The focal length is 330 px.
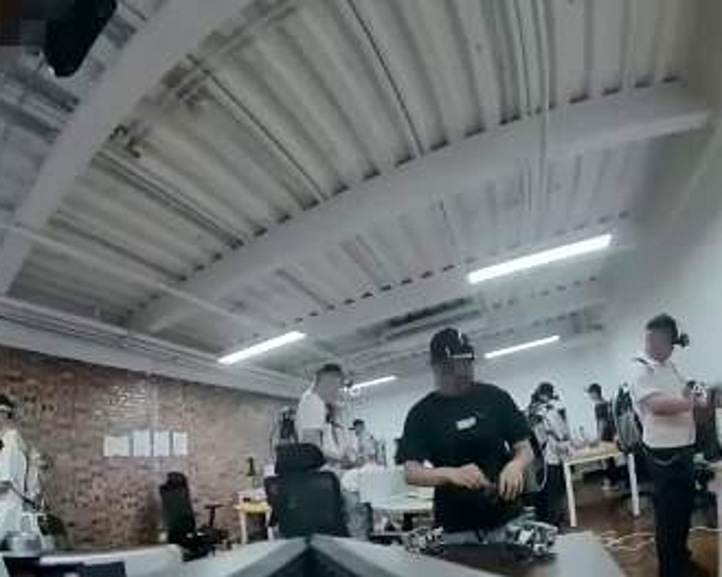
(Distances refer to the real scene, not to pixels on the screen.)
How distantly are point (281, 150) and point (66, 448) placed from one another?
337.5 centimetres

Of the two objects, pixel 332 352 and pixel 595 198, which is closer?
pixel 595 198

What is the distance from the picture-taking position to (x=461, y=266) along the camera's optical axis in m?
3.740

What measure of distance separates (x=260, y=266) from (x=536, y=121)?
2213 millimetres

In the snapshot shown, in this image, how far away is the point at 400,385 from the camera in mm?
5394

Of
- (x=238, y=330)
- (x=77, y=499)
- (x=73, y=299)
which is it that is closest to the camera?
(x=77, y=499)

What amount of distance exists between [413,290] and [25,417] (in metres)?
4.303

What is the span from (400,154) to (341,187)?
482mm

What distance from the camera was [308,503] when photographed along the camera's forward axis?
4.627 ft

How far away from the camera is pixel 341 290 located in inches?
153.71

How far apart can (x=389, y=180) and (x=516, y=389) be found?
395.4cm

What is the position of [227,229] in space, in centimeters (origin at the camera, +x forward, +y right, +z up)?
(264.2, -107.4, 52.1)

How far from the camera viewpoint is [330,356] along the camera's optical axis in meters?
4.715

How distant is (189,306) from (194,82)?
2.027m

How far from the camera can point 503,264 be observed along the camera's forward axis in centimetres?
262.7

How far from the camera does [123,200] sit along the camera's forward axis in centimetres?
208.6

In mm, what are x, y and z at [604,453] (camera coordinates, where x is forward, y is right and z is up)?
(2715, 2484, -1443)

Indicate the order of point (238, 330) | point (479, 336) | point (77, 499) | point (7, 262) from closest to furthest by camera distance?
1. point (7, 262)
2. point (77, 499)
3. point (238, 330)
4. point (479, 336)

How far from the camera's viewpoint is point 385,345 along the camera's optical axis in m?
4.762

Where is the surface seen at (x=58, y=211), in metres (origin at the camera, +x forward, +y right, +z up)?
(1.929, -2.179, 0.722)

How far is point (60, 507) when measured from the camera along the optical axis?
6.179ft

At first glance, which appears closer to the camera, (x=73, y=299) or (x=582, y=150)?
(x=582, y=150)

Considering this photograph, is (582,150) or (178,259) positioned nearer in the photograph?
(582,150)
